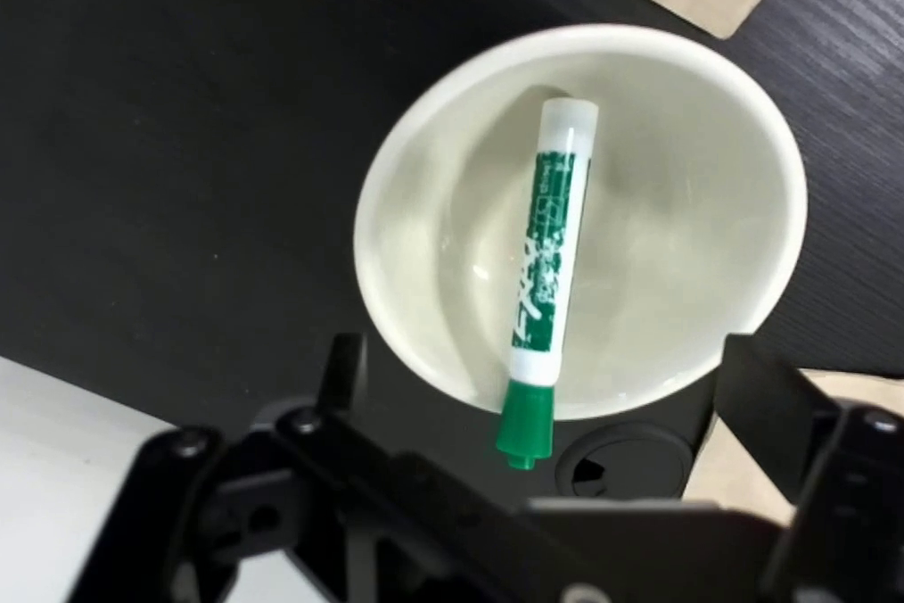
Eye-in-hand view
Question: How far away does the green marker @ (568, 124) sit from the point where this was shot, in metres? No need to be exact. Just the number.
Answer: 0.21

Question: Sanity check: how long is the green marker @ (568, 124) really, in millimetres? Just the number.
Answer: 123

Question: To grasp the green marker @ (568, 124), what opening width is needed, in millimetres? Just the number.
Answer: 16

